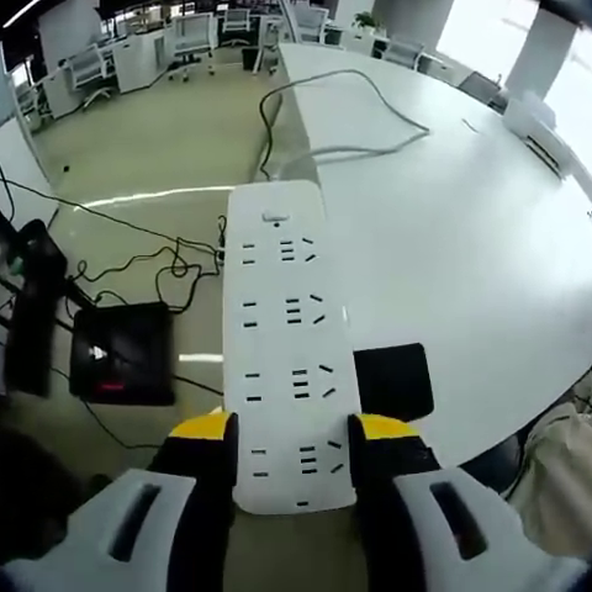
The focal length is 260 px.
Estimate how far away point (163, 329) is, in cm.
83.0
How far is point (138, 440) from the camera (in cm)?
70.3
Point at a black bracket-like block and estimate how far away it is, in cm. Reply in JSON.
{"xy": [394, 381], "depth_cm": 14.6}
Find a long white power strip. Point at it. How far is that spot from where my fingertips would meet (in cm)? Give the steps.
Where the fingertips would meet: at (283, 395), depth ≈ 12.4 cm
Long white power strip: at (289, 345), depth ≈ 13.9 cm
Forward = object depth - fingertip depth = 13.9 - 12.4 = 1.5 cm
Right of the fingertips ≈ 0.3 cm
Down from the fingertips ≈ -2.3 cm
Straight-line distance = √(forward² + right² + down²) = √(1.5² + 0.3² + (-2.3)²) = 2.8 cm
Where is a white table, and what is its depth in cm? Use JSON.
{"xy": [481, 248], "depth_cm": 22.0}
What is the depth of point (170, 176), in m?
1.24
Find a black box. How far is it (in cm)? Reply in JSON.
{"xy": [120, 354], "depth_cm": 75.9}
